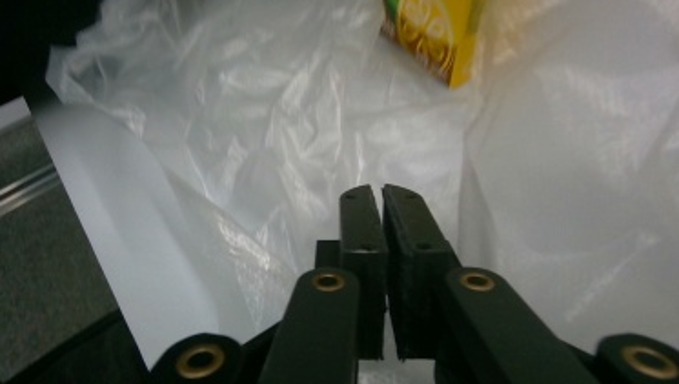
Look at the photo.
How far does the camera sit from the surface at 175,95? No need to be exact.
~176mm

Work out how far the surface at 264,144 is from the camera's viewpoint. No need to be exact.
~157mm

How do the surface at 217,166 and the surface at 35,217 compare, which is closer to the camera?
The surface at 217,166

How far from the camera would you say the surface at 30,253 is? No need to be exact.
~969mm

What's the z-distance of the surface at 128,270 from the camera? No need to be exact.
~135mm

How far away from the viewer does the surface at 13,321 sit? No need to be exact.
~876mm

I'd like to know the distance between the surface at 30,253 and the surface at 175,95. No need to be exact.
~1066mm

